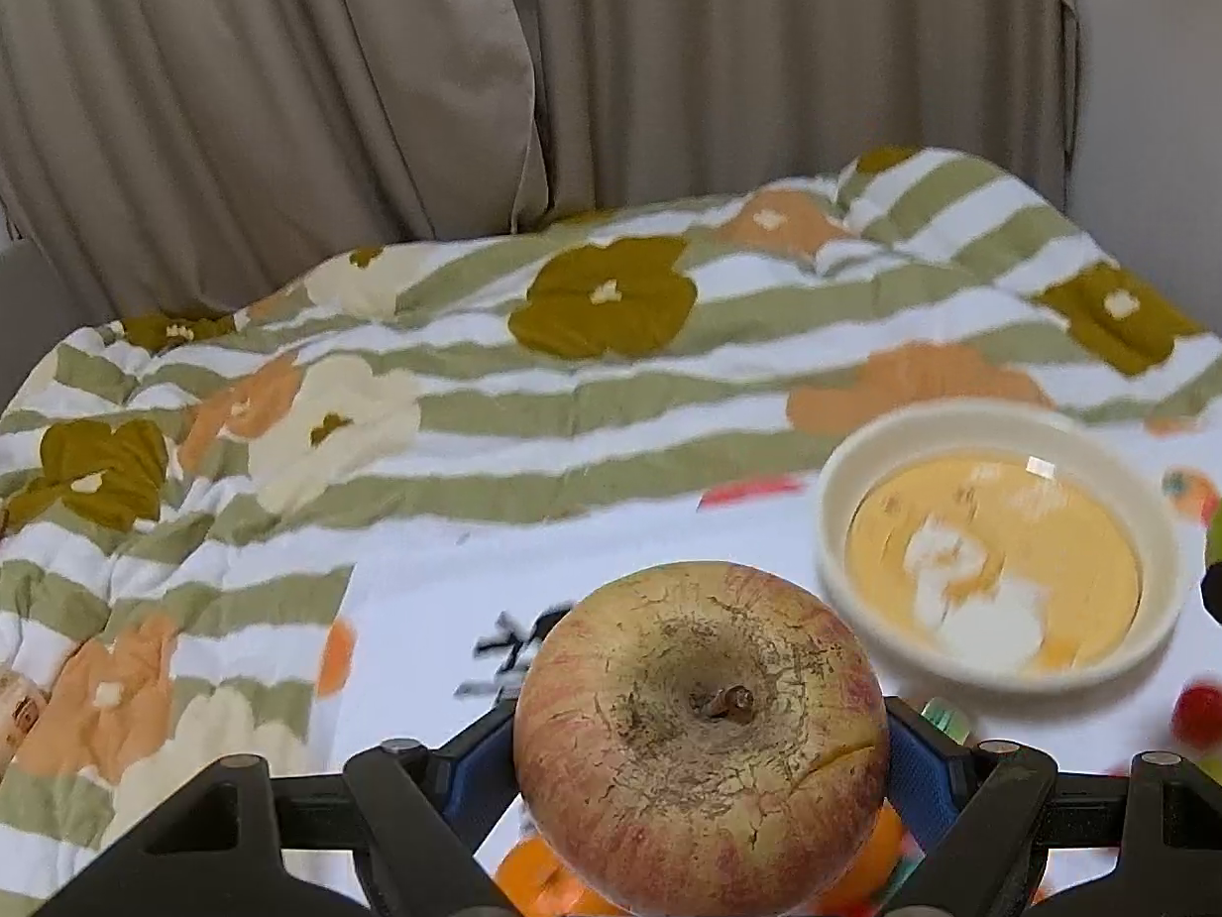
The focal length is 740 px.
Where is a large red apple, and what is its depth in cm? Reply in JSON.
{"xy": [698, 723], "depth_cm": 11.6}
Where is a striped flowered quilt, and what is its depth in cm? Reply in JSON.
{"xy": [196, 481], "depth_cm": 81.6}
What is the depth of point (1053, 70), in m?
1.09
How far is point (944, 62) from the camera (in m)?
1.15
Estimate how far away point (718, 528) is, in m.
0.42
